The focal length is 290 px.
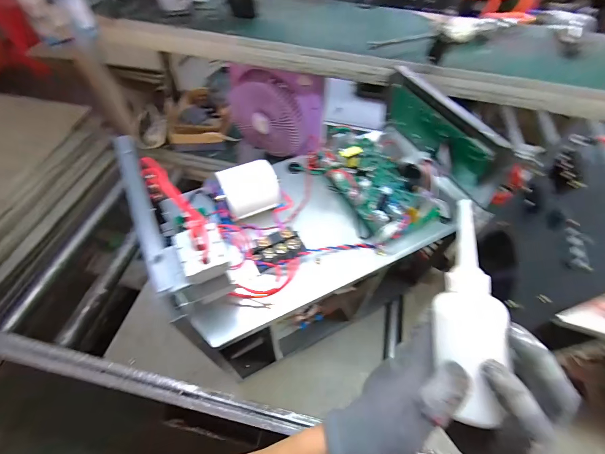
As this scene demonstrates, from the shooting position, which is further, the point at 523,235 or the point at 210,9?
the point at 210,9

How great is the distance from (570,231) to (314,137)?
645mm

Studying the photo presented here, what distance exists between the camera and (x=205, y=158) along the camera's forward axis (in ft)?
3.37

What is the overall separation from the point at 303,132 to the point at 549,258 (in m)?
0.65

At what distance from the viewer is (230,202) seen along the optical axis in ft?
1.31

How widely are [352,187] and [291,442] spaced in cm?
34.5

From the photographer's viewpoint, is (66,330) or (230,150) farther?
(230,150)

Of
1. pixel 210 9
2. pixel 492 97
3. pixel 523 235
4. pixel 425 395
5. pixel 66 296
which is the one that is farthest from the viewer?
pixel 66 296

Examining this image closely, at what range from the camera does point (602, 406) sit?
1.941 feet

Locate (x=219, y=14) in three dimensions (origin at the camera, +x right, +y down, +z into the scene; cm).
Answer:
(-20.1, -51.1, 70.1)

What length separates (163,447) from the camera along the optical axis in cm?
122.1

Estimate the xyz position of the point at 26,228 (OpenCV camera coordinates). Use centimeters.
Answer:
(-70.5, 0.4, 74.4)

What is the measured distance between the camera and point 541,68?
27.91 inches

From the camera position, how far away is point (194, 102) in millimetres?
1116

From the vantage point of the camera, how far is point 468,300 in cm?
24.4

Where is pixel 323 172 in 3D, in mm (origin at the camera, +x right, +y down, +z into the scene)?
(37, -94, 506)

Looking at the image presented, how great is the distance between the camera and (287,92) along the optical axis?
2.549 ft

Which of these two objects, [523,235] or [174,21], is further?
[174,21]

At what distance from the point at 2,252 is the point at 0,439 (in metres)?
0.98

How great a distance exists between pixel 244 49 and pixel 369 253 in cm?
58.6

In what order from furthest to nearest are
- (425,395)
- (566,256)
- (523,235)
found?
(523,235) > (566,256) > (425,395)

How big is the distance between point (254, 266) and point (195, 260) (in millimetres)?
122

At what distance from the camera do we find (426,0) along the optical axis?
1056 mm
